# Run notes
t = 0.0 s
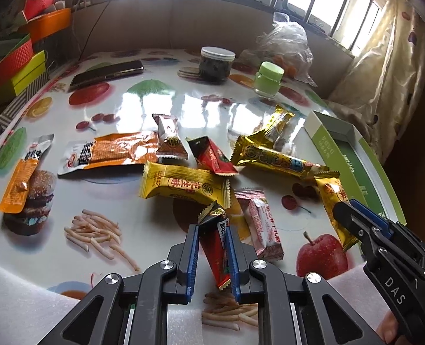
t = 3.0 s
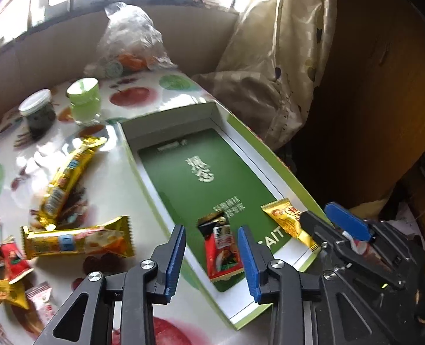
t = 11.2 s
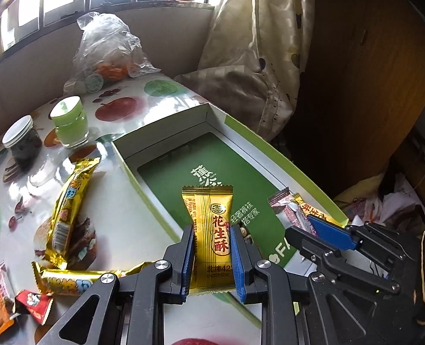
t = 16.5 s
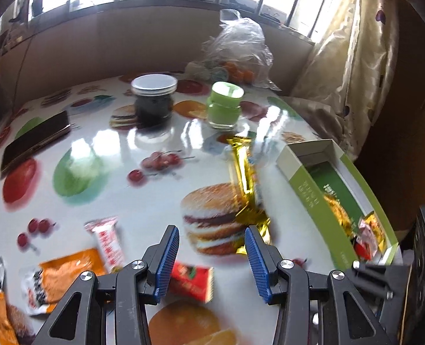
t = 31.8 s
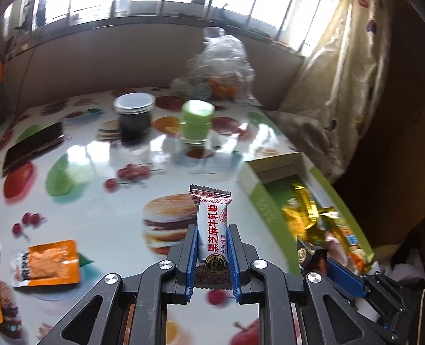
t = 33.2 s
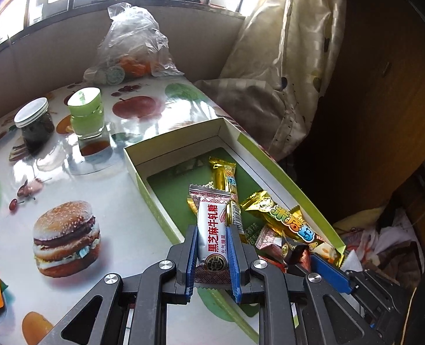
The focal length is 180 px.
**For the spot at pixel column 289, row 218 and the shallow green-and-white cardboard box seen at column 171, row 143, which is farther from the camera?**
The shallow green-and-white cardboard box seen at column 171, row 143 lies farther out.

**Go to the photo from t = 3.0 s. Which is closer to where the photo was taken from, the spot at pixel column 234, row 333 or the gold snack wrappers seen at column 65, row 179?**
The spot at pixel column 234, row 333 is closer to the camera.

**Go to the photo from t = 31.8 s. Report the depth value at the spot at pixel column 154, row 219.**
Close to 203 millimetres.

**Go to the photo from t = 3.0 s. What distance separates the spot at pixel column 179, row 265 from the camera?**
Estimated at 87 millimetres.

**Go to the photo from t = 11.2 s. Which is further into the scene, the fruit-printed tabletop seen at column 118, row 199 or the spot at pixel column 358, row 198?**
Probably the spot at pixel column 358, row 198.

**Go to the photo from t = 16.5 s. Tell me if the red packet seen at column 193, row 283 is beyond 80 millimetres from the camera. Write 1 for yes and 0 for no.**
1

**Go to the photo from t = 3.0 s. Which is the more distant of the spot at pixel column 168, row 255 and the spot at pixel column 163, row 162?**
The spot at pixel column 163, row 162 is farther.

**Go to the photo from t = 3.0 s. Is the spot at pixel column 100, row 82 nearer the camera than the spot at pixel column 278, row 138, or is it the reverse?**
The spot at pixel column 100, row 82.

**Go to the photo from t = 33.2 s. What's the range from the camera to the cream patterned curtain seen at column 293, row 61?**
It's 441 millimetres away.

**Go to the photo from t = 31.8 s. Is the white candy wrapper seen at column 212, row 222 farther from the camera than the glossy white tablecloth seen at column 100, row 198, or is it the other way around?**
The glossy white tablecloth is the more distant one.

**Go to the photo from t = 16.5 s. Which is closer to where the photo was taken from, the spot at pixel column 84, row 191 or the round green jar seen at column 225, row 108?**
The spot at pixel column 84, row 191 is in front.

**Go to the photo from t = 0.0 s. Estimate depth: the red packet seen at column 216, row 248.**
Its depth is about 111 millimetres.

